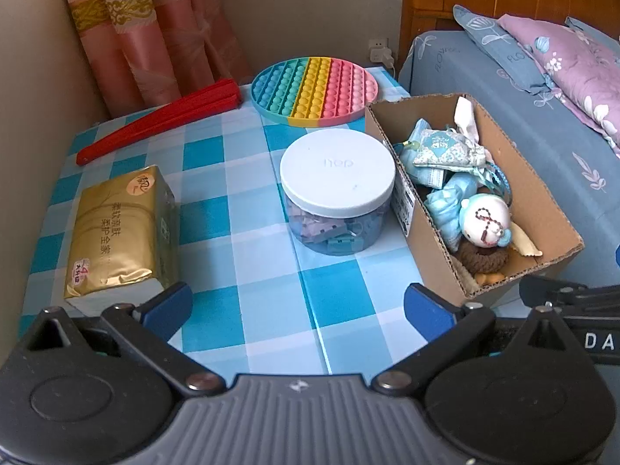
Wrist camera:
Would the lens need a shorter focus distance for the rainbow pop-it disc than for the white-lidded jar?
no

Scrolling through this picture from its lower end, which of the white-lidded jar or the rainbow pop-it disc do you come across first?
the white-lidded jar

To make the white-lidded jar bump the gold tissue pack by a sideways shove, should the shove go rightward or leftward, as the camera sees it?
leftward

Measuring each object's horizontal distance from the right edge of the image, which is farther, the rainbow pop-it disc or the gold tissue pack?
the gold tissue pack

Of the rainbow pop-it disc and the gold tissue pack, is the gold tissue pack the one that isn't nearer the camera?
no

